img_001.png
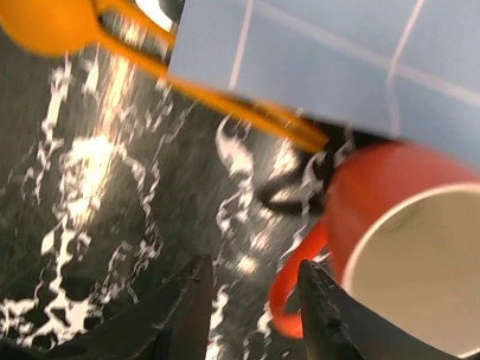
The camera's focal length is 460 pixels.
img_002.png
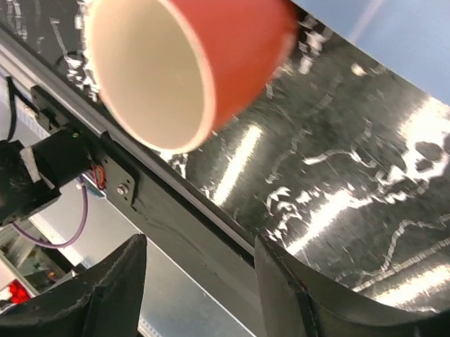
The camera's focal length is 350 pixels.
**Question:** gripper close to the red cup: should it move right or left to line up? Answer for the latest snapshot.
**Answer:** left

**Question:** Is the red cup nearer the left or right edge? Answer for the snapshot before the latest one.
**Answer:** right

